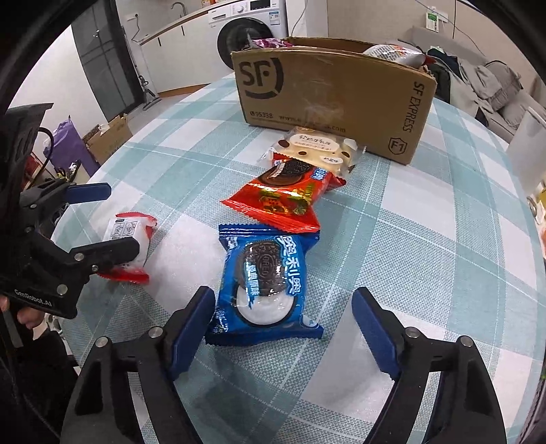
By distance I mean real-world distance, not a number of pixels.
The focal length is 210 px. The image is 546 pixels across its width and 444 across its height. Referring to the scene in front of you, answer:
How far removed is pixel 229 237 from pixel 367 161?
0.496ft

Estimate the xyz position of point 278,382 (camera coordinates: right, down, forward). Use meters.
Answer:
(-0.003, 0.083, 0.099)

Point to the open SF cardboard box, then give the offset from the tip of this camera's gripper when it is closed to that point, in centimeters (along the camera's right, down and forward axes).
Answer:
(334, 96), offset (4.6, -16.4, 2.6)

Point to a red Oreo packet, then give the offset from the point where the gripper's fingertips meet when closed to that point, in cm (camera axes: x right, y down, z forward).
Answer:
(283, 198), offset (-0.1, -6.0, -0.4)

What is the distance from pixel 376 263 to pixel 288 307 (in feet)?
0.23

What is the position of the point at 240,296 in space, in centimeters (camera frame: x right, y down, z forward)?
(-2.2, 3.0, 10.2)

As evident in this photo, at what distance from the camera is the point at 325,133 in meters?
0.19

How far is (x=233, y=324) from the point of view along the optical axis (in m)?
0.10

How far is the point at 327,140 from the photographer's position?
0.18m

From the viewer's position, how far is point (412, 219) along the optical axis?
0.488 feet

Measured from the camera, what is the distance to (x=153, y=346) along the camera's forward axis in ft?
0.20

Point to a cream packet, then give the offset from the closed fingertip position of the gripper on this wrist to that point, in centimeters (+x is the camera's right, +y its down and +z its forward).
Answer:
(317, 147), offset (3.0, -11.7, 4.6)

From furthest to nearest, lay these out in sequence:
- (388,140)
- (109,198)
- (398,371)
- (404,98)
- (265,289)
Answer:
(109,198) → (388,140) → (404,98) → (265,289) → (398,371)

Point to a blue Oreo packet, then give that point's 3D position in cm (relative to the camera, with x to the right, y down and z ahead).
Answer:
(266, 273), at (-0.9, 1.9, 10.7)

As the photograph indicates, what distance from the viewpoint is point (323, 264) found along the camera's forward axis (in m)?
0.14

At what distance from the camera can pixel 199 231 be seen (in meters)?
0.16

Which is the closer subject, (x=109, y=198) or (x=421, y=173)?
(x=421, y=173)

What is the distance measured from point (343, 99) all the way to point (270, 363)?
213 mm

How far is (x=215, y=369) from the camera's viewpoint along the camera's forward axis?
10.4cm

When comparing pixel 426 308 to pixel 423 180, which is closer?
pixel 426 308

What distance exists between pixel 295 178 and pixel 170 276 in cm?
11.7
